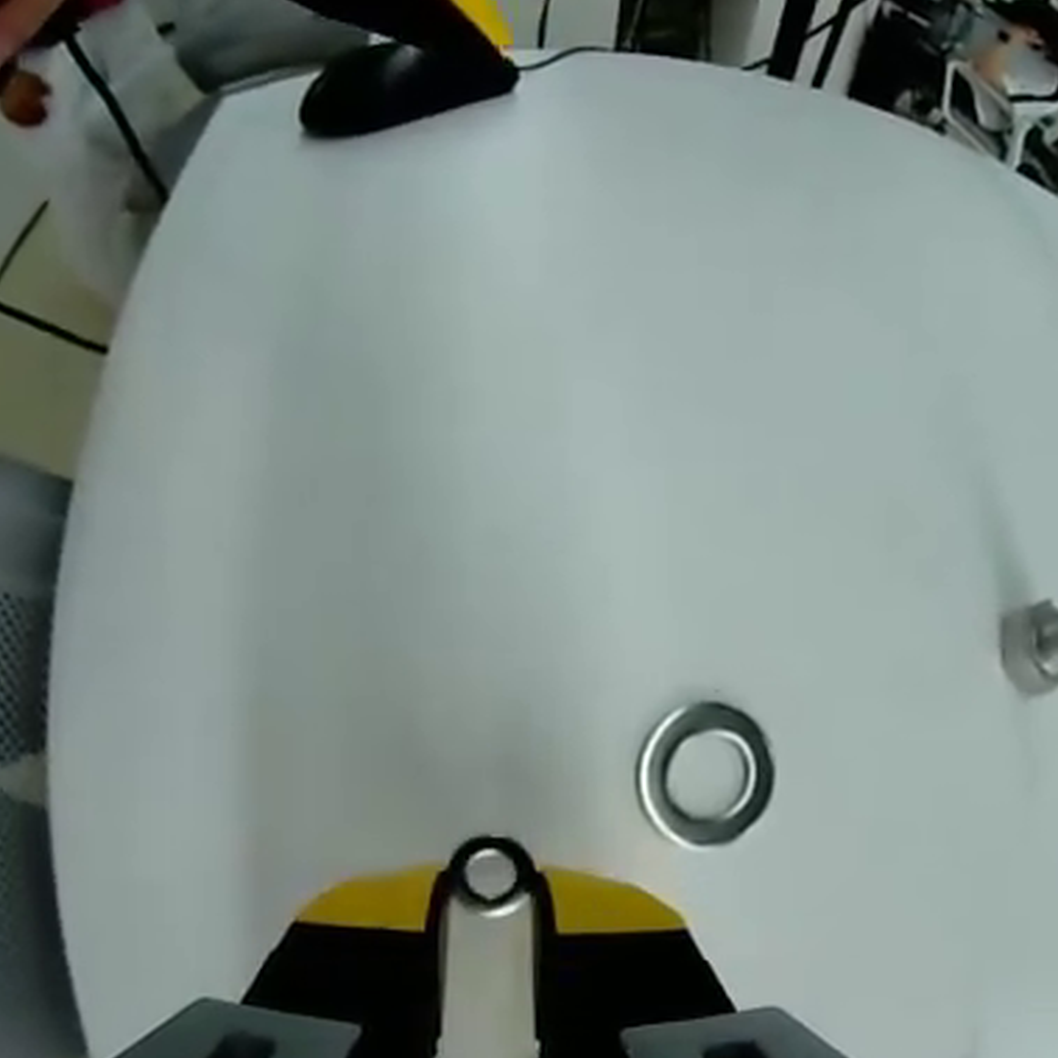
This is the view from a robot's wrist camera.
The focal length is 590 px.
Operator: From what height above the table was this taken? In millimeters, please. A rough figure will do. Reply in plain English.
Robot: The lens's height over the table is 138 mm.
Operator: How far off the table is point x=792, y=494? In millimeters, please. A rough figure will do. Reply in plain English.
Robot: Relative to the table, the height of point x=792, y=494 is 0 mm.
